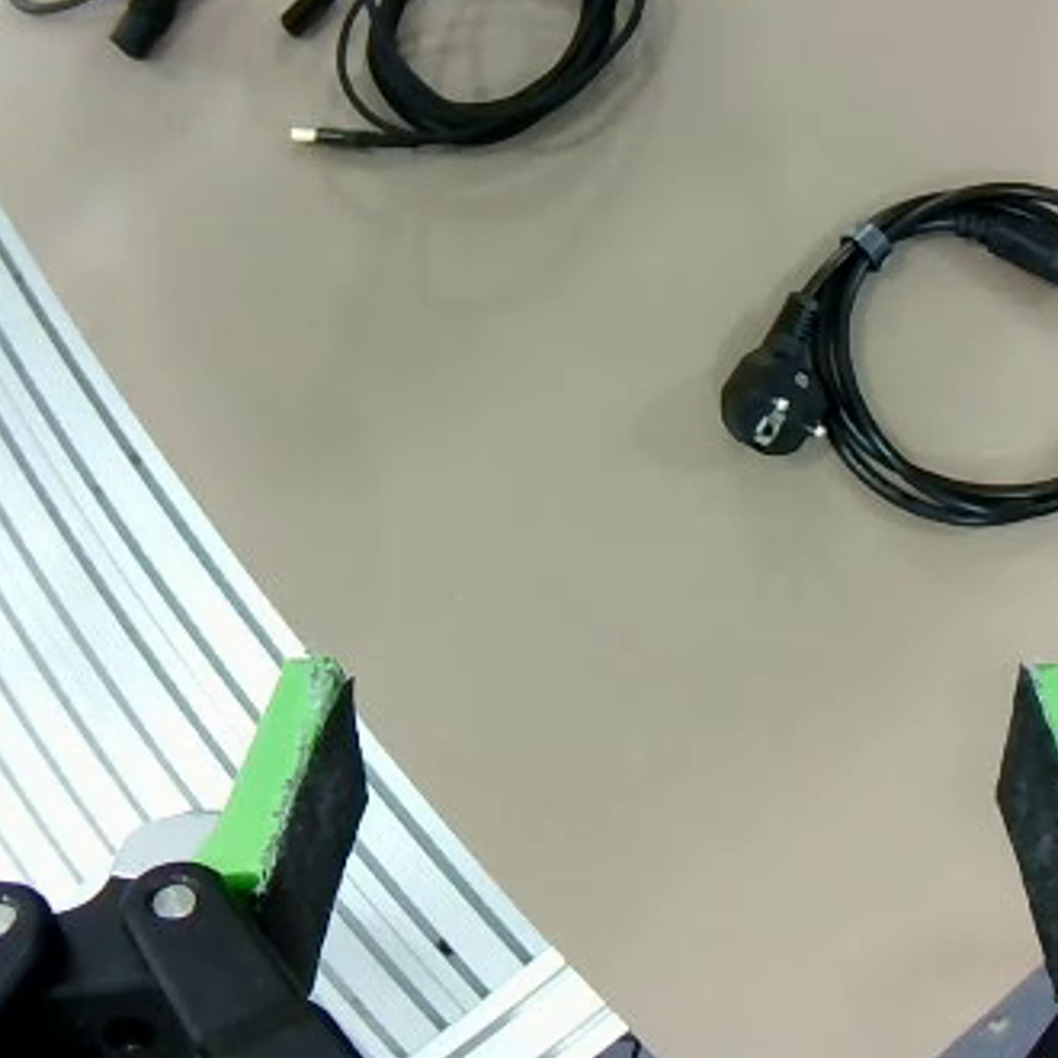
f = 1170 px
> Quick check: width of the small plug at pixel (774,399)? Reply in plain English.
The width across the small plug at pixel (774,399) works out to 3.3 centimetres.
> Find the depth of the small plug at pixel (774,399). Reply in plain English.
From the viewpoint of this photo, the small plug at pixel (774,399) is 43.5 centimetres away.
